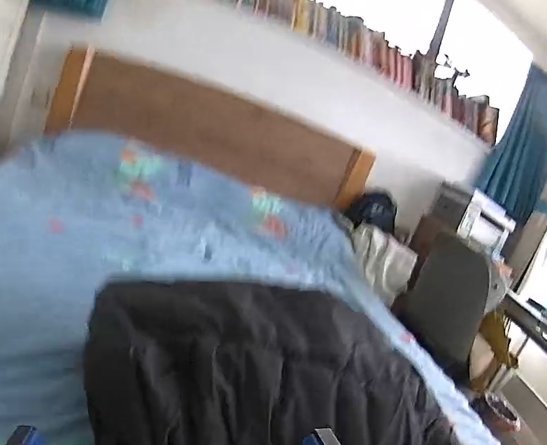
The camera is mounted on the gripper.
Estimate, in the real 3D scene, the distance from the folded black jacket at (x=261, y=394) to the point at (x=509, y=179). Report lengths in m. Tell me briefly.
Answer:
Around 2.49 m.
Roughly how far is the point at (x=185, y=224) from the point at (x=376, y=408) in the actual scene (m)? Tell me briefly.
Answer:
Roughly 1.04 m in a straight line.
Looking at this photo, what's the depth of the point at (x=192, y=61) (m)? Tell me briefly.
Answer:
About 1.93 m from the camera.
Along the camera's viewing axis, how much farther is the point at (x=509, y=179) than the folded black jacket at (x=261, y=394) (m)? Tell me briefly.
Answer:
Just about 1.95 m.
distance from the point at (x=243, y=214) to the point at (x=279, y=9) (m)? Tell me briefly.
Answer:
roughly 1.09 m
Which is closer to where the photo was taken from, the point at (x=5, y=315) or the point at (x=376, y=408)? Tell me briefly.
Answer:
The point at (x=376, y=408), it seems.
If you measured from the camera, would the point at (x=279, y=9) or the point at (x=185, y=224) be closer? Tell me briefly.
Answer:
Looks like the point at (x=185, y=224).
